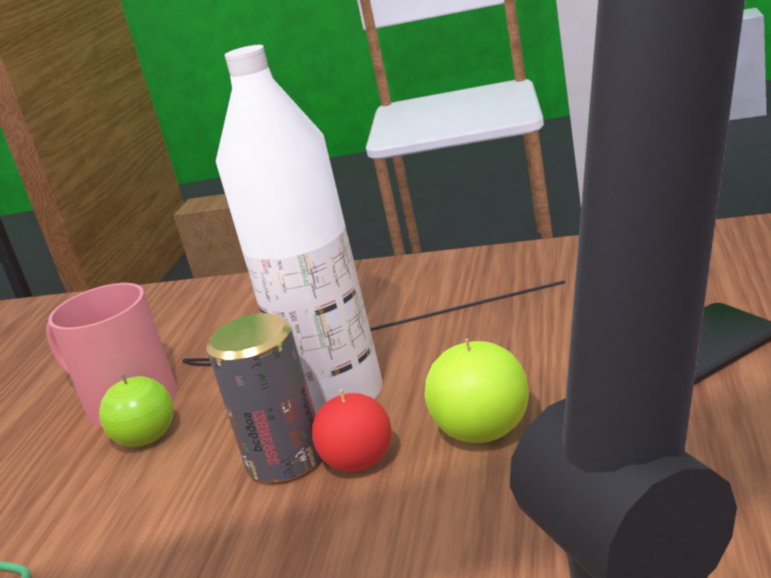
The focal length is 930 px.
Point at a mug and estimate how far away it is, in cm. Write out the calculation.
Location: (108, 343)
Edges: (65, 370), (158, 334)
Apparent size = √((158 − 65)² + (370 − 334)²) = 100 px
Actual size ≈ 8.9 cm
Depth = focal length × actual size / apparent size = 930 × 8.9 / 100 = 82.8 cm
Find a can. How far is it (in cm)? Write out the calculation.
Location: (265, 396)
Edges: (241, 317), (294, 478)
Apparent size = √((294 − 241)² + (478 − 317)²) = 169 px
Actual size ≈ 13.2 cm
Depth = focal length × actual size / apparent size = 930 × 13.2 / 169 = 72.6 cm
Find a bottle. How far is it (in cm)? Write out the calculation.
Location: (294, 229)
Edges: (239, 242), (341, 213)
Apparent size = √((341 − 239)² + (242 − 213)²) = 106 px
Actual size ≈ 8.5 cm
Depth = focal length × actual size / apparent size = 930 × 8.5 / 106 = 74.6 cm
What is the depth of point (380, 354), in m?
0.886
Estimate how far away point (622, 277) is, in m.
0.337
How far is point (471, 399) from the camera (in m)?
0.687
